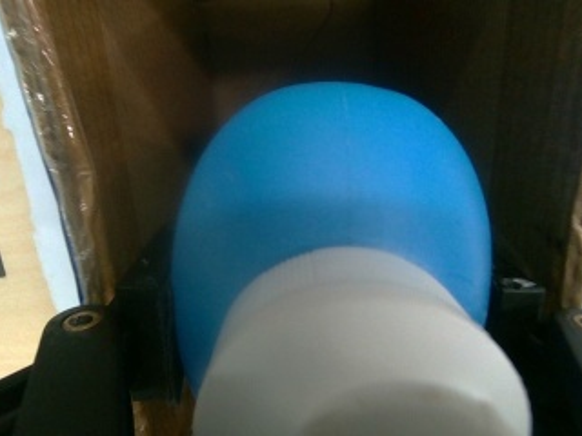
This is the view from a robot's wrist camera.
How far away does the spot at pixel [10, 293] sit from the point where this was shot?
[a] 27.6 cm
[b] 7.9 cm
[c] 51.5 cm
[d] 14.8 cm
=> a
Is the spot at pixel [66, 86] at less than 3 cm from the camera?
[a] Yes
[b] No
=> b
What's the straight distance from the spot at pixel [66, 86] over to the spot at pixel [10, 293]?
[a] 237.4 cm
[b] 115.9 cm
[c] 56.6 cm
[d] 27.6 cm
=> d
